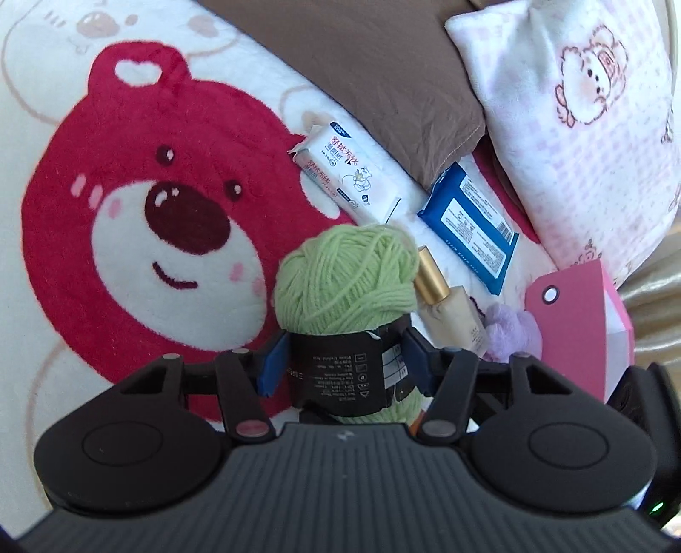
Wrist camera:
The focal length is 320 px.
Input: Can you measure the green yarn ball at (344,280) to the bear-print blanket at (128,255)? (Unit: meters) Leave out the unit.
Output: 0.116
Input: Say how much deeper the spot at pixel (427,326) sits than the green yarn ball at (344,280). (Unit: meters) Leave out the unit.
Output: 0.114
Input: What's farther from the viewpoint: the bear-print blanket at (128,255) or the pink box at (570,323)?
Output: pink box
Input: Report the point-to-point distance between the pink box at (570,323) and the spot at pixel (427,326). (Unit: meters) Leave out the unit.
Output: 0.186
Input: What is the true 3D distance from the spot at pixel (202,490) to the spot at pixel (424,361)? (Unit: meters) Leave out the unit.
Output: 0.088
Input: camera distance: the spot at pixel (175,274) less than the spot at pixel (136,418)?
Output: No
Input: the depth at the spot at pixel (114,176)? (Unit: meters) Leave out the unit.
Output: 0.143
